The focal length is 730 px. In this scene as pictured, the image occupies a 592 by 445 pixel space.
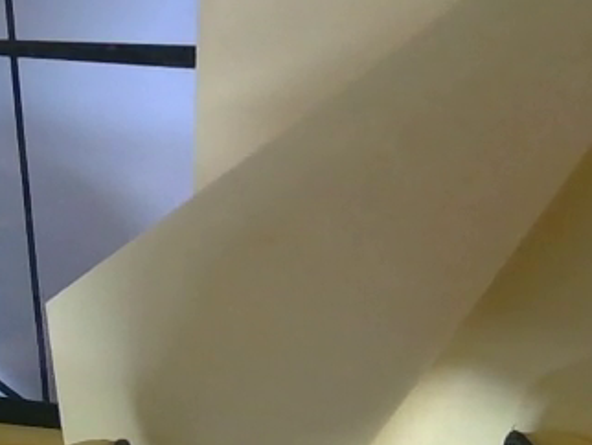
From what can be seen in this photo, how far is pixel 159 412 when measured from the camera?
104 millimetres

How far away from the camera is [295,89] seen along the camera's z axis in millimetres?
110

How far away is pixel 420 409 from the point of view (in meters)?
0.106

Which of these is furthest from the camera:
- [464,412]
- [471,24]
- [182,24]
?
[182,24]

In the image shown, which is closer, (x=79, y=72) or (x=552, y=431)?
(x=552, y=431)

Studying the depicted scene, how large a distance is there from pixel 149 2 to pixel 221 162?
34 millimetres

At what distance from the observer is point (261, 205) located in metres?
0.088

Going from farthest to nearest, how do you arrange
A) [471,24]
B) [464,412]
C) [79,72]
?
[79,72]
[464,412]
[471,24]

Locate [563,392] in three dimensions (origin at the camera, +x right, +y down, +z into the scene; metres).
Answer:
(0.033, 0.021, 0.089)

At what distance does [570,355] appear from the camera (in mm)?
88

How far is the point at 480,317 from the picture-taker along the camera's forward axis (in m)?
0.096

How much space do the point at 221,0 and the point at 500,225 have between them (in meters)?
0.062

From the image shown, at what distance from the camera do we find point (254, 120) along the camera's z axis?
11.8cm

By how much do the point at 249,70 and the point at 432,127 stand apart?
0.047m

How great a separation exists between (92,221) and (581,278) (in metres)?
0.111

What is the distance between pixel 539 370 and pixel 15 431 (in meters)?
0.093

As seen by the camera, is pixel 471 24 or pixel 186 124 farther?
pixel 186 124

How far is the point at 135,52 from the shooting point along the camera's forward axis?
0.455ft

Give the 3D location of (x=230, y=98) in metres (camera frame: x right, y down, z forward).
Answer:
(-0.011, -0.021, 0.121)

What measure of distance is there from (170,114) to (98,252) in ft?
0.146

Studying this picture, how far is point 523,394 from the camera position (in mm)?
93

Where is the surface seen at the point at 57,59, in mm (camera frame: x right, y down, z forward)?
(-53, -36, 160)

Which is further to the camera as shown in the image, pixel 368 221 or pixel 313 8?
pixel 313 8
